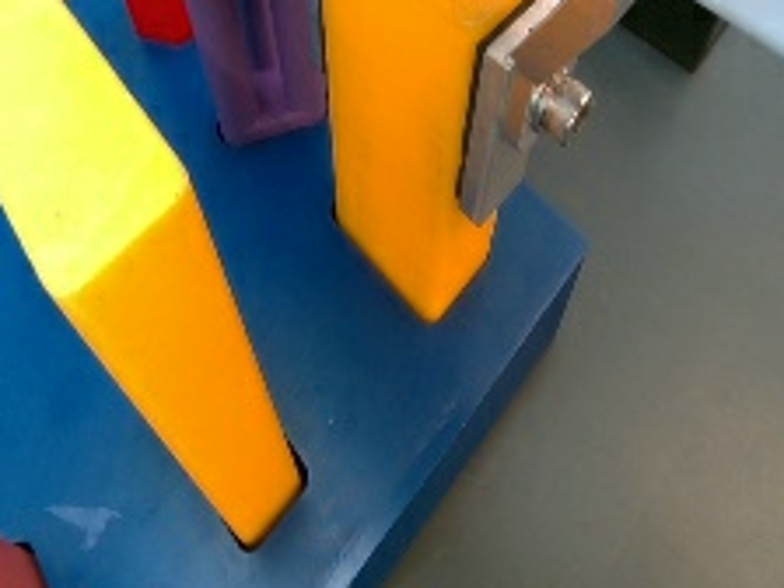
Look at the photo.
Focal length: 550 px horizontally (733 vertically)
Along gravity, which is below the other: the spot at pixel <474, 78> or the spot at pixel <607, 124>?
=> The spot at pixel <607, 124>
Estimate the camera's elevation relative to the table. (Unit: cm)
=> Approximately 20.6 centimetres
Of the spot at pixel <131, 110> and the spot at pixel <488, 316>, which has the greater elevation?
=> The spot at pixel <131, 110>
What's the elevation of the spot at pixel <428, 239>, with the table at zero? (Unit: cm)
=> Approximately 8.2 centimetres
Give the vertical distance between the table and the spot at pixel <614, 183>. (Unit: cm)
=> Approximately 0.0 centimetres
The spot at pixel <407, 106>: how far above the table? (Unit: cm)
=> Approximately 11.4 centimetres
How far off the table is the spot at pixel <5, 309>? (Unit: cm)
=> Approximately 4.9 centimetres
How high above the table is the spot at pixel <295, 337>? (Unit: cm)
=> Approximately 5.0 centimetres
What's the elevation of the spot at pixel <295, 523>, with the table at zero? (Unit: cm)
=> Approximately 5.0 centimetres
